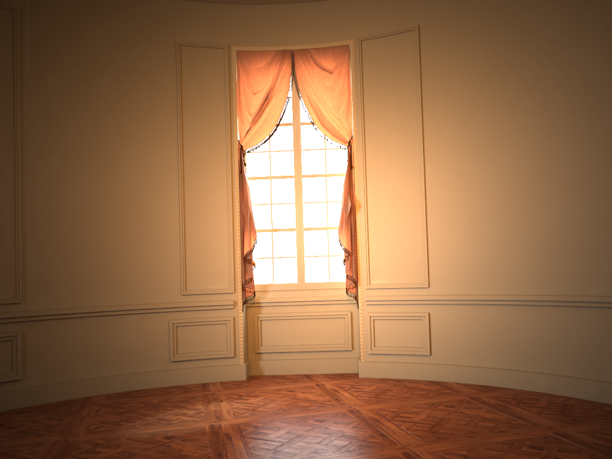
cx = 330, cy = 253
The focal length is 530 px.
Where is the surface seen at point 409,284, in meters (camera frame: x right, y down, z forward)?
(0.85, 0.32, 5.66)

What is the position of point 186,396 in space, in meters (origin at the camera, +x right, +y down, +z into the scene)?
(-1.40, 1.39, 5.16)

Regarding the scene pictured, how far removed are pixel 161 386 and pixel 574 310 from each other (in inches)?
164

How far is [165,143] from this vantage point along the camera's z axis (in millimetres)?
5796

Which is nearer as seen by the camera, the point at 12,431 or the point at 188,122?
the point at 12,431

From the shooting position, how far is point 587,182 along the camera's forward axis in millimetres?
4549

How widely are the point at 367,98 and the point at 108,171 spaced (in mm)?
2885

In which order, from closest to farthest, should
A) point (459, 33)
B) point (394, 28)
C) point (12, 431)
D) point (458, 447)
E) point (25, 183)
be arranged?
point (458, 447), point (12, 431), point (25, 183), point (459, 33), point (394, 28)

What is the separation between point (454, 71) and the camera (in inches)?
216

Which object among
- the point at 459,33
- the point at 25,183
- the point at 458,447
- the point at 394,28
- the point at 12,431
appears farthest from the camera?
the point at 394,28

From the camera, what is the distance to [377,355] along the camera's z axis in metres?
5.79

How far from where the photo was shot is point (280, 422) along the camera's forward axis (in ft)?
13.6

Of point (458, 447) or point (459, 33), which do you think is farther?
point (459, 33)

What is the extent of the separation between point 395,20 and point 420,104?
1006 millimetres

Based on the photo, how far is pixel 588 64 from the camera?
4.54 metres

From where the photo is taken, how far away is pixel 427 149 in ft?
18.4

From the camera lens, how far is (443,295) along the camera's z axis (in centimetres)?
548

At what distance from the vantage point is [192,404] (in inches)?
190

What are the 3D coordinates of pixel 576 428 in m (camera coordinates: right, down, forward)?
(1.74, 1.23, 3.74)

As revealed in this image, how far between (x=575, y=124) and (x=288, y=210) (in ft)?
10.3

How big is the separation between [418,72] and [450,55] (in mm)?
361

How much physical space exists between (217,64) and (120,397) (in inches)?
147

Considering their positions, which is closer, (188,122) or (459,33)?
(459,33)
